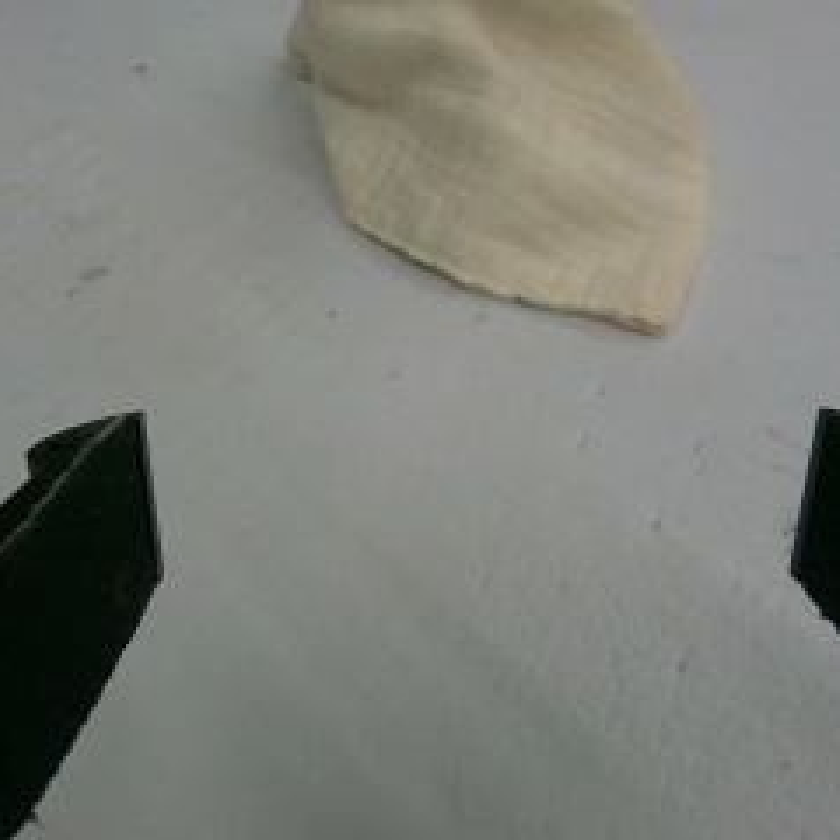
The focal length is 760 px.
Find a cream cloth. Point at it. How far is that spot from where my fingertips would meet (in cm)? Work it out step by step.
Where the fingertips would meet: at (454, 463), depth: about 11.2 cm
Cream cloth: at (516, 138), depth: about 22.7 cm
Ahead = object depth - fingertip depth = 22.7 - 11.2 = 11.5 cm
Right of the fingertips: about 2.7 cm
Down from the fingertips: about -9.0 cm
Total distance = sqrt(ahead^2 + right^2 + down^2) = sqrt(11.5^2 + 2.7^2 + (-9.0)^2) = 14.9 cm
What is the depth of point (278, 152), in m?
0.289
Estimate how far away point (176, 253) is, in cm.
25.2
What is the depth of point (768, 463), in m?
0.184
